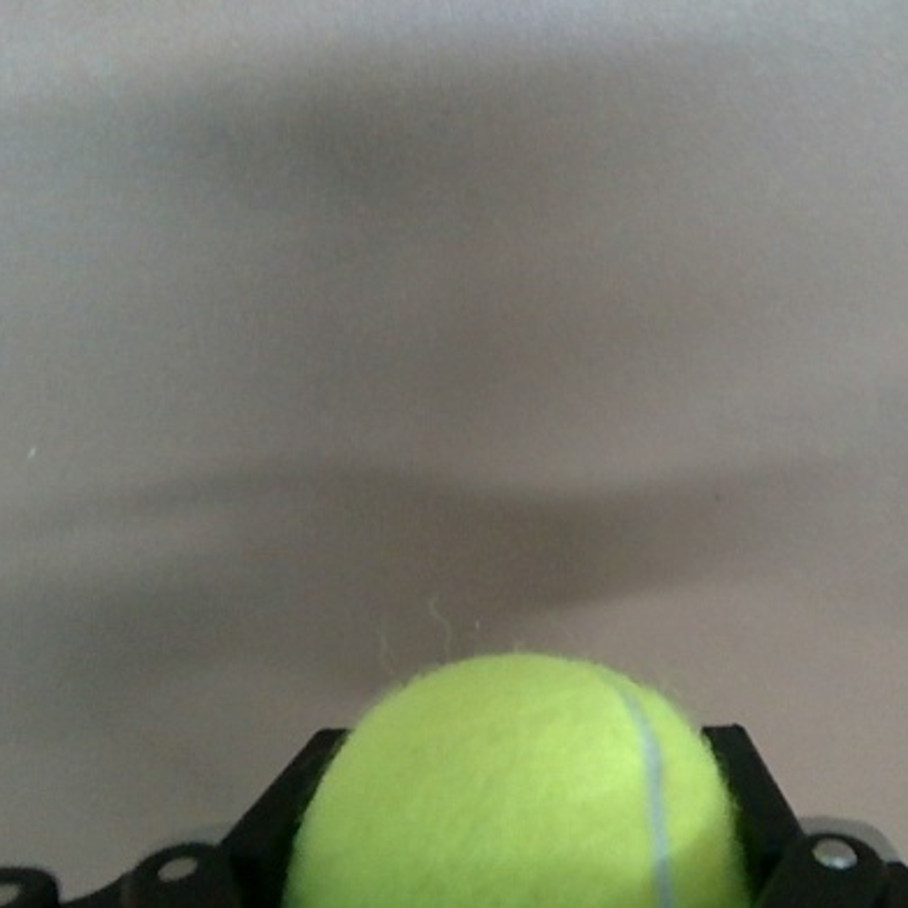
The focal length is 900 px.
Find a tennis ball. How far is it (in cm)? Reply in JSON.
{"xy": [521, 823], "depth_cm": 10.9}
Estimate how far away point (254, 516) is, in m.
0.24
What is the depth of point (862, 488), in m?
0.23
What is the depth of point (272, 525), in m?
0.24
